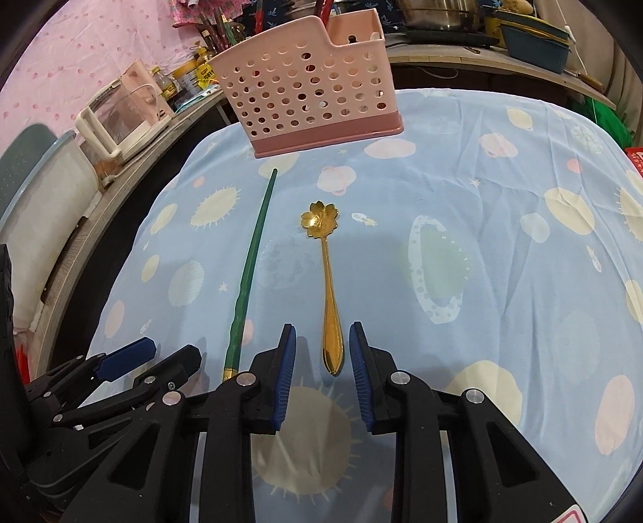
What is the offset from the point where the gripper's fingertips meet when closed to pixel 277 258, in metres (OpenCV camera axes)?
(-0.034, -0.045, 0.049)

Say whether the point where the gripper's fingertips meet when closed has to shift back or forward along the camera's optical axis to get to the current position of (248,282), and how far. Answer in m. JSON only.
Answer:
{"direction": "forward", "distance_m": 0.044}

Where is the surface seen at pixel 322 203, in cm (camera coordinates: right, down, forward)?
(-0.1, -5.0, 18.1)

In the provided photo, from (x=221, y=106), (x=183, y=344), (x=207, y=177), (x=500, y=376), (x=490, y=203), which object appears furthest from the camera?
(x=221, y=106)

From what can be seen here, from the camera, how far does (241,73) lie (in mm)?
189

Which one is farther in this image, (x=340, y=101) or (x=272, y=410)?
(x=340, y=101)

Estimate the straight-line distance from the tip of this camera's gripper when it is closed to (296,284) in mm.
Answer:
46

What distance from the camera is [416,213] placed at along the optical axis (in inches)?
6.28

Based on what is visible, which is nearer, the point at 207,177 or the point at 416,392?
the point at 416,392

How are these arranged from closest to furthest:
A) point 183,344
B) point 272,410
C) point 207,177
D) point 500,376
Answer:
1. point 272,410
2. point 500,376
3. point 183,344
4. point 207,177

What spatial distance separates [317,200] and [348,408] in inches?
6.10

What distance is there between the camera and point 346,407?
0.363 feet

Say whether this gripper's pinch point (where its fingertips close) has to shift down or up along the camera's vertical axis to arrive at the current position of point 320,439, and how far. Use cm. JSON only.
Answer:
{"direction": "down", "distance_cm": 4.8}

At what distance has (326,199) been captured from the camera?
0.195m

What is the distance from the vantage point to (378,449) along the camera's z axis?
0.094 metres

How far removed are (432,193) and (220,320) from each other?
0.178 metres

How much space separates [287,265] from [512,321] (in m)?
0.146

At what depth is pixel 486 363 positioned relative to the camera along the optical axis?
0.322 ft

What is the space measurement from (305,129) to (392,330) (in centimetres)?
22.6

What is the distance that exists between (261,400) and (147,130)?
2.248 feet

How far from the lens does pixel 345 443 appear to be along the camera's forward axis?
10.0 centimetres

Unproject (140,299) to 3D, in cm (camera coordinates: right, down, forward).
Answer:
(-19.3, 3.1, 21.0)

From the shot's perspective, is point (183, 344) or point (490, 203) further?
point (183, 344)

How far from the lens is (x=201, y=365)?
14.9 centimetres

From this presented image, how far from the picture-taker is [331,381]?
0.120 m

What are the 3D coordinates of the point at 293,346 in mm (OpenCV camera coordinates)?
(-14, 37, 116)

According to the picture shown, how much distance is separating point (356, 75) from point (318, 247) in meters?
0.173
